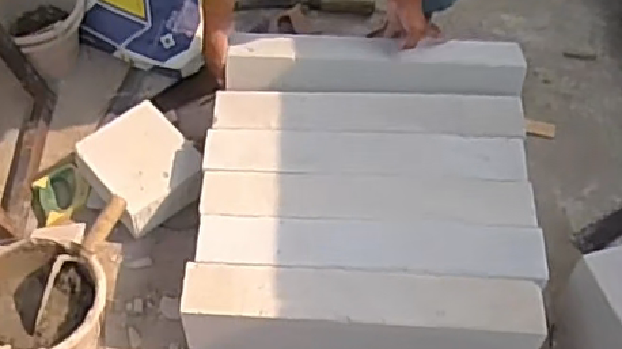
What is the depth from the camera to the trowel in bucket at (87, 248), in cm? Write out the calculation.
Edges: (124, 199), (34, 319)
True span parallel to the image plane ≈ 27.3 cm
Apparent span = √((124 - 34)² + (319 - 199)²) = 150 px
Focal length ≈ 770 px
Depth = focal length × true span / apparent span = 770 × 27.3 / 150 = 140.1 cm
